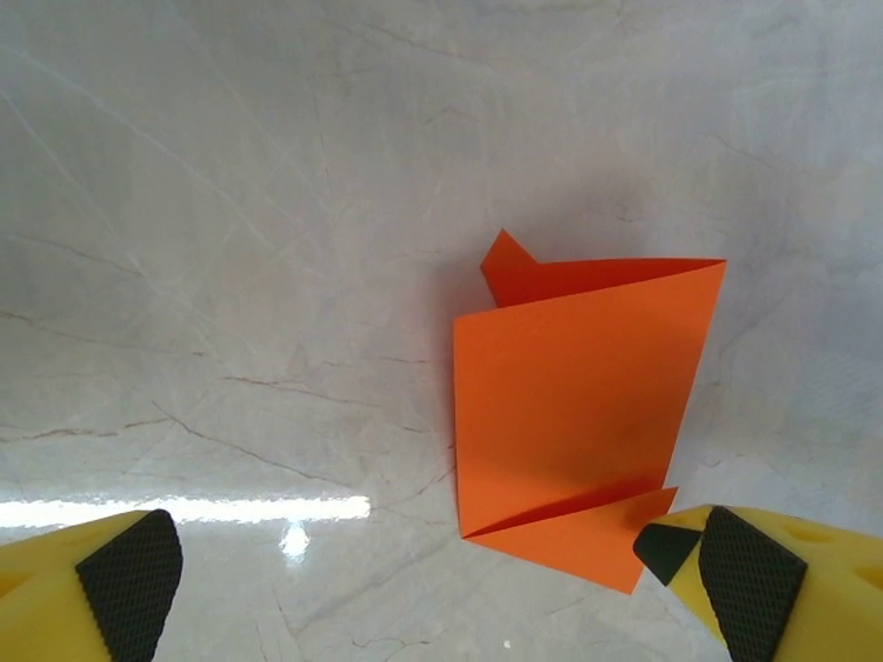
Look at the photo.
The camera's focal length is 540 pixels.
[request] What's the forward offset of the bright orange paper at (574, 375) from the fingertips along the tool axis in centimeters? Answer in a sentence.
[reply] The gripper's remaining advance to be level with the bright orange paper at (574, 375) is 9 cm.
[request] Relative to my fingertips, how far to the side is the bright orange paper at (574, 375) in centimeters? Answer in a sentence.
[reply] Laterally, the bright orange paper at (574, 375) lies away from the gripper tips by 5 cm right.
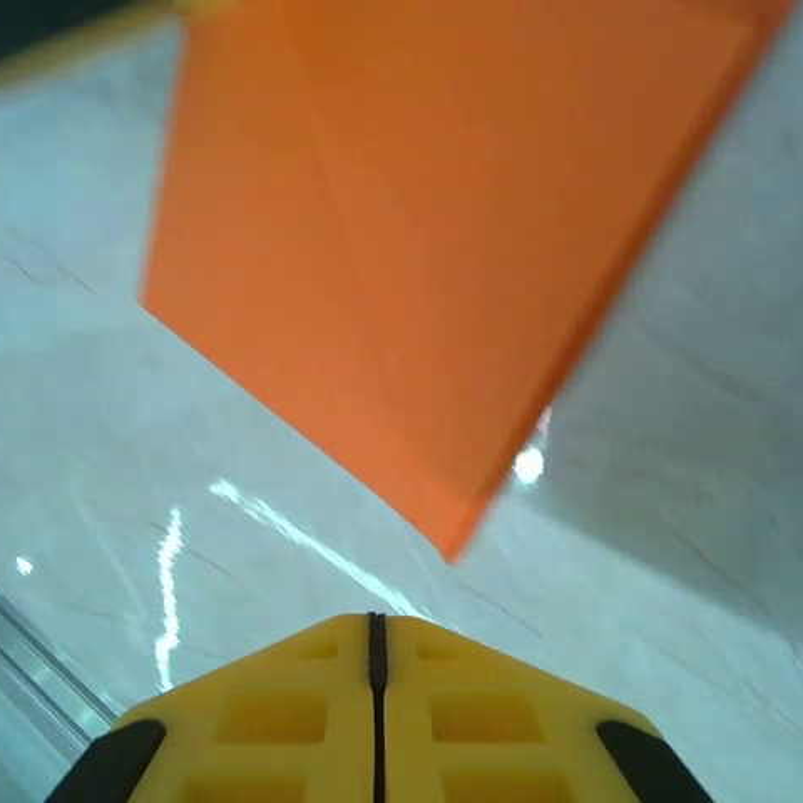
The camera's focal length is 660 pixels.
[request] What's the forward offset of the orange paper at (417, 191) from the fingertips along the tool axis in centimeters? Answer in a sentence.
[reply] The gripper's remaining advance to be level with the orange paper at (417, 191) is 4 cm.
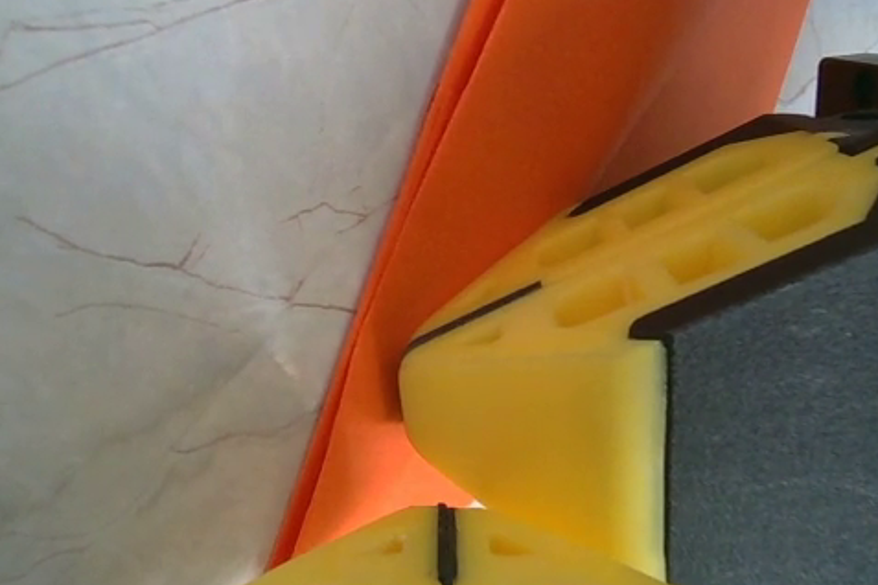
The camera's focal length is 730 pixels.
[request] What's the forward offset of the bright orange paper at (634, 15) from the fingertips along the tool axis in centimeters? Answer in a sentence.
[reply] The gripper's remaining advance to be level with the bright orange paper at (634, 15) is 6 cm.
